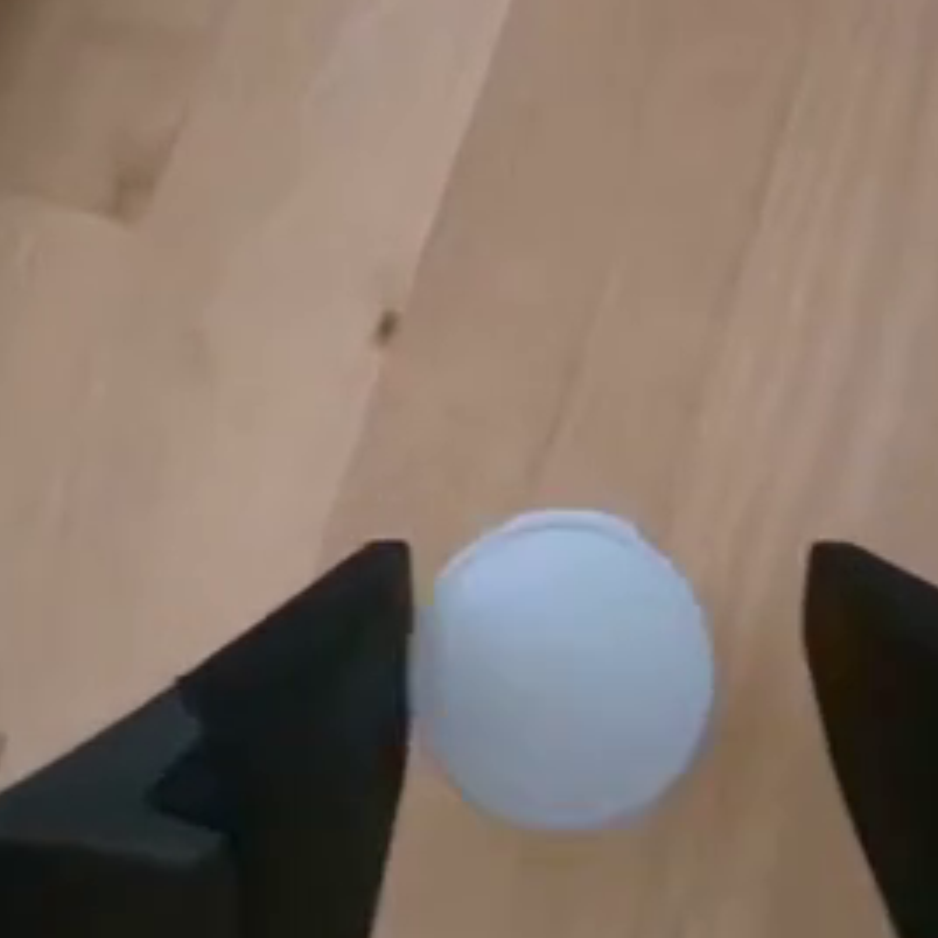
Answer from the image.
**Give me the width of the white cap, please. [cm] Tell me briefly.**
The white cap is roughly 2.5 cm across.

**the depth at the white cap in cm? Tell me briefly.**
From the lens, the white cap is about 9.4 cm away.

